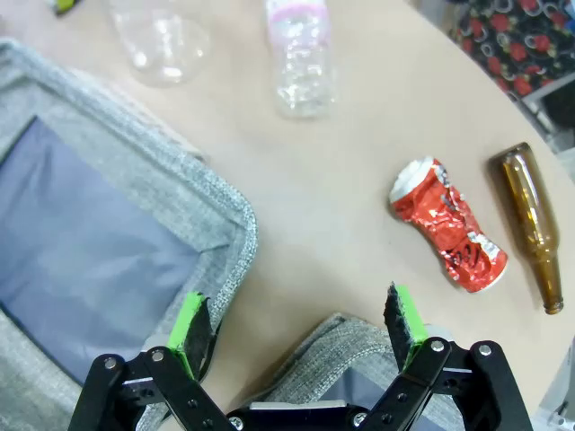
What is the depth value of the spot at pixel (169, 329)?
23.8 centimeters
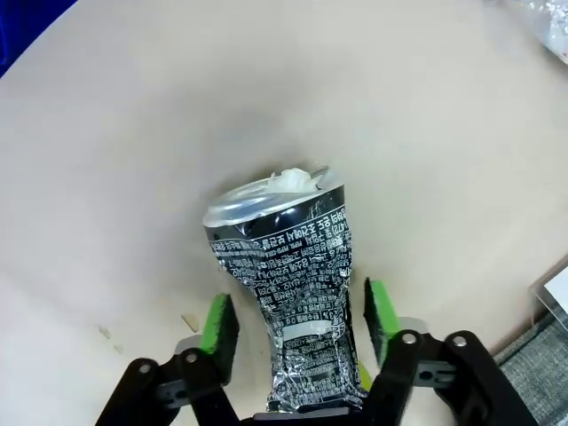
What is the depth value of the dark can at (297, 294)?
12.1 centimeters
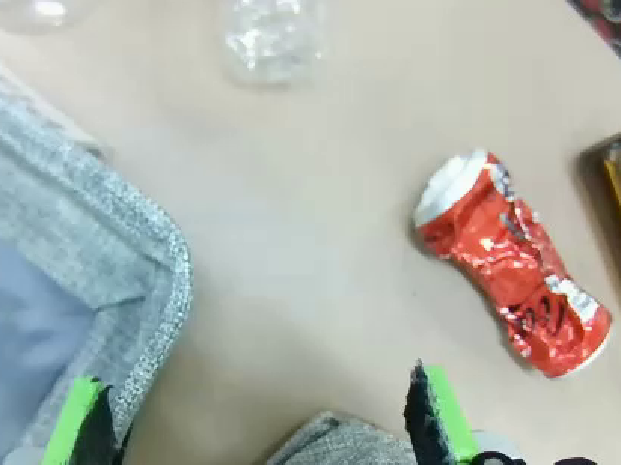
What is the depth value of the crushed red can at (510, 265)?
26.1 centimeters
